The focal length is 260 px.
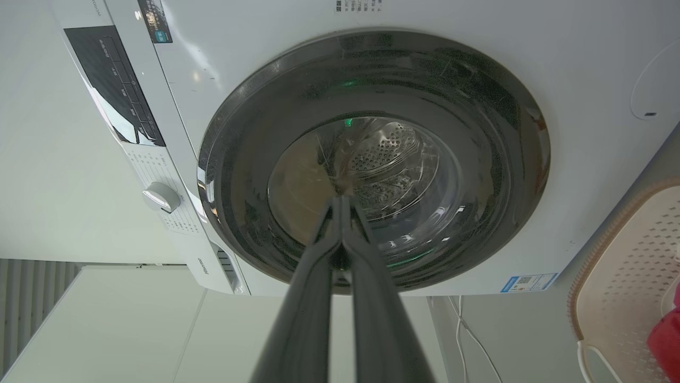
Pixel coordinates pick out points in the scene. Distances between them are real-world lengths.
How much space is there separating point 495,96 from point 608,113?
0.727ft

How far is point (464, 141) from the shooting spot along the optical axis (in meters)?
0.33

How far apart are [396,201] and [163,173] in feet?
1.27

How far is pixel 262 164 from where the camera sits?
34.5 cm

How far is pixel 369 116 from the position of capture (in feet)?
1.01

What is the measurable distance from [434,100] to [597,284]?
1.346 ft

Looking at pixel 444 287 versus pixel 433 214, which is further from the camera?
pixel 444 287

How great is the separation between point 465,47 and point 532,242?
0.42m

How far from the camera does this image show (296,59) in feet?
0.82

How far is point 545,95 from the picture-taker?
32.9cm

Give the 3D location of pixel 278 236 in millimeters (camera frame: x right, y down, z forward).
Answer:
(-104, 85, 455)

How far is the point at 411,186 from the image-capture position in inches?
17.58

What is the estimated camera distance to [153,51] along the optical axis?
11.78 inches

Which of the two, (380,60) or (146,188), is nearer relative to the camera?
(380,60)

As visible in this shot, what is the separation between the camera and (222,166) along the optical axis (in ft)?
1.09

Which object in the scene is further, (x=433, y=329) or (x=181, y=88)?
(x=433, y=329)

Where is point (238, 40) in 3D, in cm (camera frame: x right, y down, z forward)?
(-10.7, -16.0, 27.9)
